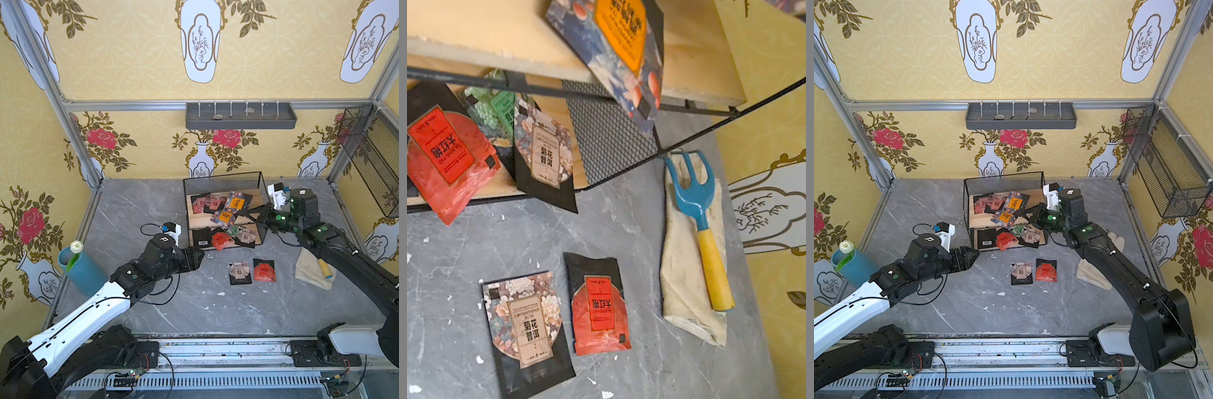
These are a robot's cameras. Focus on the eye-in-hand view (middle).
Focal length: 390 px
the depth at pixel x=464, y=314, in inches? It's 10.8 inches away.
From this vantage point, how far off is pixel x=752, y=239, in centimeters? About 78.6 centimeters.
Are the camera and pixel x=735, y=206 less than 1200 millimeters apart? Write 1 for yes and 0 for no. 1
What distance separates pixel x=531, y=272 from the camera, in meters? Somewhere near 0.338 meters.
